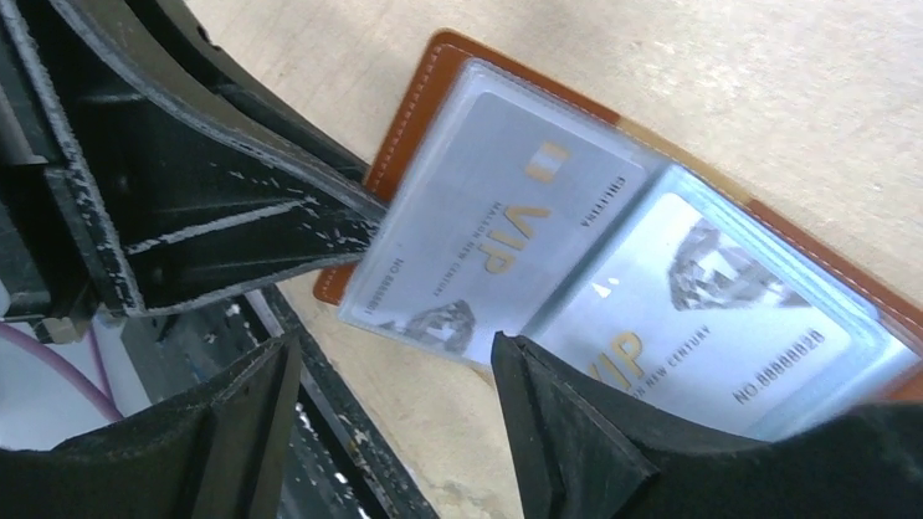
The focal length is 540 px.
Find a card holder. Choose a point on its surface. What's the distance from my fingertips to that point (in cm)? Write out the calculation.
Where the fingertips would meet: pixel (399, 324), depth ≈ 14.8 cm
Card holder: pixel (665, 265), depth ≈ 14.4 cm
Ahead = object depth - fingertip depth = 14.4 - 14.8 = -0.4 cm
Right of the fingertips ≈ 7.1 cm
Down from the fingertips ≈ -1.6 cm
Distance = sqrt(ahead^2 + right^2 + down^2) = sqrt((-0.4)^2 + 7.1^2 + (-1.6)^2) = 7.3 cm
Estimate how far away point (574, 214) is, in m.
0.155
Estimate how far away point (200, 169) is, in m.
0.143
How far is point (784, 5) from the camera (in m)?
0.136
